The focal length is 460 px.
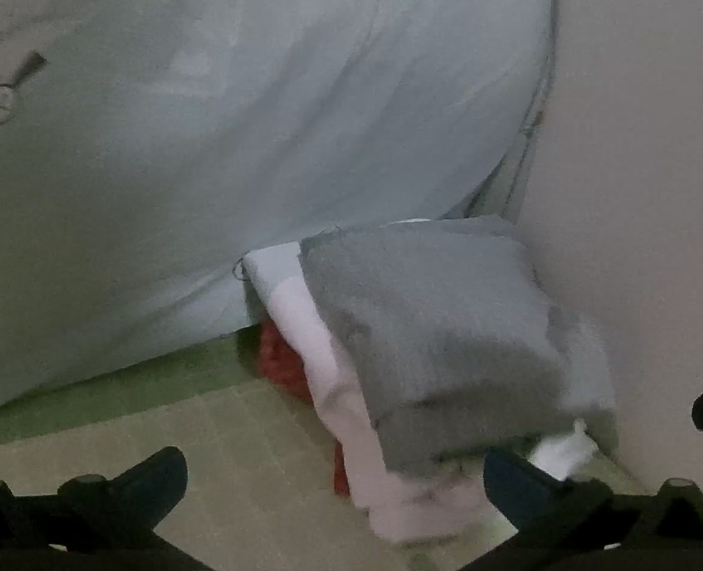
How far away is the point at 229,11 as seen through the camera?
26.6cm

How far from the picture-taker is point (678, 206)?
0.313 m

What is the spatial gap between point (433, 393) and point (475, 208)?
0.870ft

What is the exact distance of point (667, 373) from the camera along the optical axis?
0.346 m

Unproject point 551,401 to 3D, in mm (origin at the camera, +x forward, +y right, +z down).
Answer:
(330, 161, 88)

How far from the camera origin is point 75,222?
288 millimetres

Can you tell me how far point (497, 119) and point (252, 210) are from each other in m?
0.252

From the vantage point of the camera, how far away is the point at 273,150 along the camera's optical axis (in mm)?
349

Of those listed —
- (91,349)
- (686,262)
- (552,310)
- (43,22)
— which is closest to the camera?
(43,22)

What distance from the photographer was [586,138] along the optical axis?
38.2 cm

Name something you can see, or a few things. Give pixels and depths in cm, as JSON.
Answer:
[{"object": "wall", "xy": [690, 175], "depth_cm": 29.6}, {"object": "green mat", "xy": [94, 400], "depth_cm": 39.4}, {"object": "pale sheet", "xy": [153, 114], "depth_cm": 27.7}]

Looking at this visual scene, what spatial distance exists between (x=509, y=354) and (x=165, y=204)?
0.302m

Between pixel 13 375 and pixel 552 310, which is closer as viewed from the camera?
pixel 13 375

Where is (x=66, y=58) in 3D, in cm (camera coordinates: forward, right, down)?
(22.1, -17.4, -15.0)

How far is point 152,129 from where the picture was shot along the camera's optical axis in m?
0.282

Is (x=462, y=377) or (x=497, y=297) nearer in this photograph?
(x=462, y=377)

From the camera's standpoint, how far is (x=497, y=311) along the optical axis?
15.81 inches

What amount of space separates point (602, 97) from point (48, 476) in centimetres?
59.9
